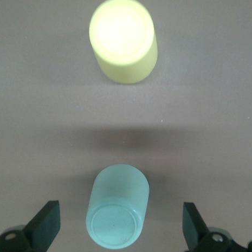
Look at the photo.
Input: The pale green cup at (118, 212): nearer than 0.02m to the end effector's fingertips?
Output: No.
